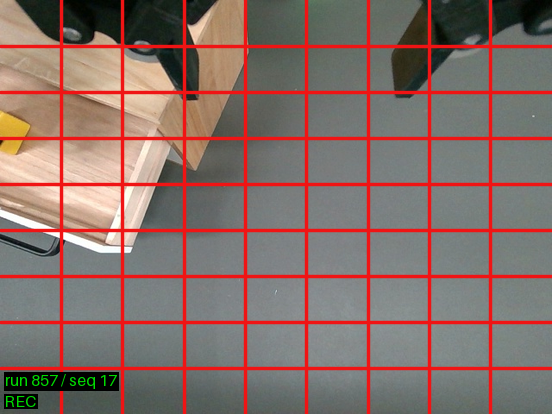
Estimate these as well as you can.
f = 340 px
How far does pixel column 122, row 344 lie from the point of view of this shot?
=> 53.8 centimeters
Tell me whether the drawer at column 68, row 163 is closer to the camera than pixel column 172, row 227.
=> Yes
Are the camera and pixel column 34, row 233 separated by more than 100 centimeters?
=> No
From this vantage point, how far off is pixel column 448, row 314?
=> 55.5 centimeters
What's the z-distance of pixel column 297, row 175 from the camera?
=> 59.9 centimeters
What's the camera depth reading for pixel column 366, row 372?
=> 53.6 centimeters
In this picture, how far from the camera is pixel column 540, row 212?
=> 59.2 centimeters
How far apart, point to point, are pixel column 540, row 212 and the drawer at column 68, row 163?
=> 78.1 centimeters
